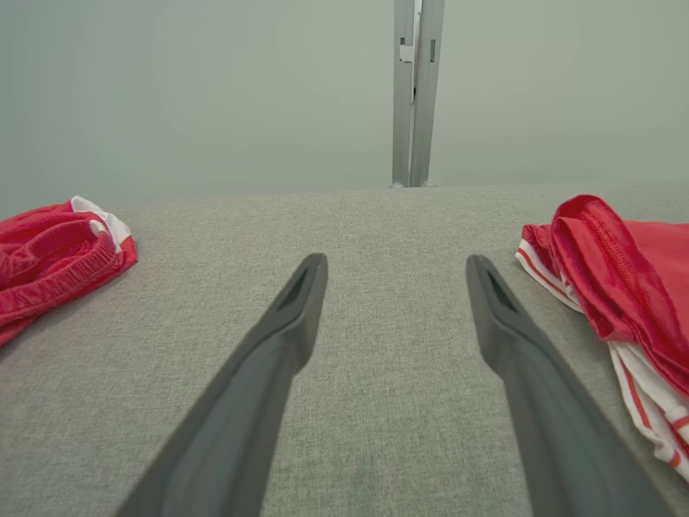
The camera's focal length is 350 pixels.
<question>Now find how far the metal post seen at 415,94 is from the jersey seen at 687,317. Write numbers in words.</question>
<answer>fifty-seven centimetres</answer>
<question>What's the distance between the surface at 403,210 and the surface at 628,293? Write numbers in words.</question>
<answer>twenty-one centimetres</answer>
<question>Find the distance between the metal post seen at 415,94 and the camera. Write numbers in words.</question>
<answer>sixty-two centimetres</answer>
<question>From the viewpoint of this shot, is the jersey seen at 687,317 under 30 centimetres away? True or false?</question>
<answer>true</answer>
